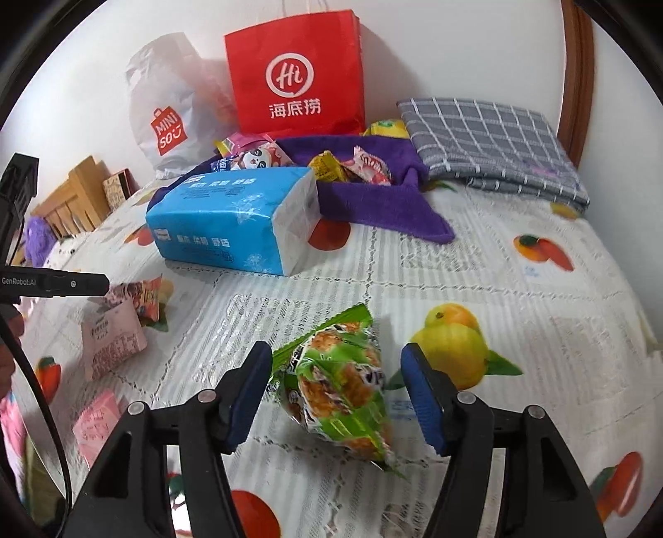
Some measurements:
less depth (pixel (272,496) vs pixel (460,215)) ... pixel (272,496)
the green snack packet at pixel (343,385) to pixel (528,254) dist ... 0.224 meters
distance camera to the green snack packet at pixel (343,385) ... 0.084 meters
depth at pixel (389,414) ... 0.116 meters
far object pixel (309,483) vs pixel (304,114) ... pixel (304,114)
